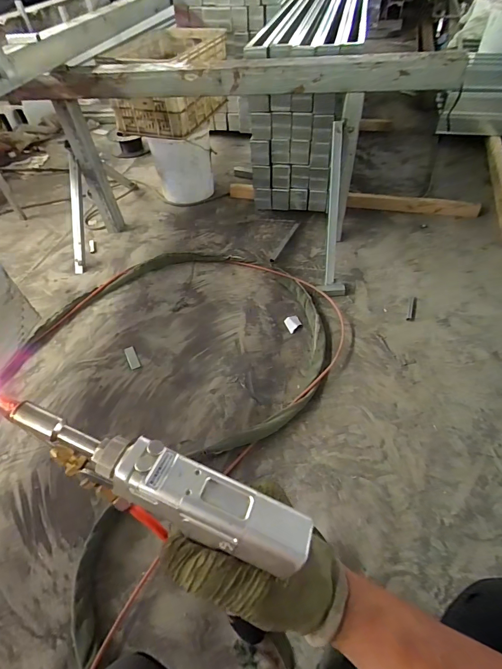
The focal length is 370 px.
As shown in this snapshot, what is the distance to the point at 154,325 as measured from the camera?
1321 millimetres

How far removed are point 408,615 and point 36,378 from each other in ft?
4.093

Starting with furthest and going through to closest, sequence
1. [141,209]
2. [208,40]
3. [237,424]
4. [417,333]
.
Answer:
[141,209]
[208,40]
[417,333]
[237,424]

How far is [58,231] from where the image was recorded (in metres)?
1.753

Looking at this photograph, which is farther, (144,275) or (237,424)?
(144,275)

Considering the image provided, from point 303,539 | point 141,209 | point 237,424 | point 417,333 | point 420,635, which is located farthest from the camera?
point 141,209

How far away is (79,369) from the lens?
1226 millimetres

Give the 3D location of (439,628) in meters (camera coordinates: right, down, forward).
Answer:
(0.151, 0.236, 0.293)

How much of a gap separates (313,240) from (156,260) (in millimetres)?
674

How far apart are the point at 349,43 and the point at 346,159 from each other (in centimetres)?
35.4

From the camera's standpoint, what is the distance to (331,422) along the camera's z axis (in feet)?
3.500

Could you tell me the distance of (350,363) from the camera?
119.0 centimetres

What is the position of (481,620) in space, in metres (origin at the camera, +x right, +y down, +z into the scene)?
(0.244, 0.302, 0.386)

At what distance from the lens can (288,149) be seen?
4.800 feet

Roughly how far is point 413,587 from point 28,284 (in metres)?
1.668

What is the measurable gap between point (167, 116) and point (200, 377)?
1011 millimetres

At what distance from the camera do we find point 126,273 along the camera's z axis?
1510mm

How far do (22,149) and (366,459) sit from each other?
264.8 centimetres

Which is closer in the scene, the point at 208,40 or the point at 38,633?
the point at 38,633

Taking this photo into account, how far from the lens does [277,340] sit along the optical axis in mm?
1255

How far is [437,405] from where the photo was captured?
1.057 meters

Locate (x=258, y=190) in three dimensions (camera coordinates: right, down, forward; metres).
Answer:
(0.034, -0.631, 1.604)

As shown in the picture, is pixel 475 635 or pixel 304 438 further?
pixel 304 438
